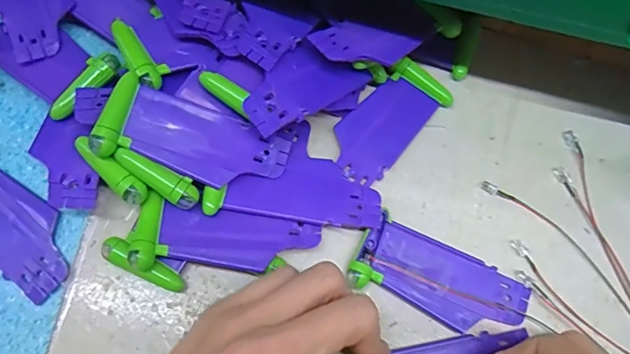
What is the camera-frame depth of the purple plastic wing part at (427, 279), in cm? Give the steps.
Edge pixels: (360, 240), (521, 324)
Physical size parallel to the image plane ≈ 9.3 cm
Size in pixels = sqrt((521 - 360)^2 + (324 - 240)^2) = 182 px
Focal length ≈ 470 px
Distance from the camera = focal length * physical size / size in pixels = 470 * 9.3 / 182 = 24.0 cm
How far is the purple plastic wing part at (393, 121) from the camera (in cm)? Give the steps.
Edge pixels: (431, 76), (342, 167)
Physical size parallel to the image plane ≈ 7.3 cm
Size in pixels = sqrt((431 - 342)^2 + (167 - 76)^2) = 127 px
Distance from the camera = focal length * physical size / size in pixels = 470 * 7.3 / 127 = 27.0 cm
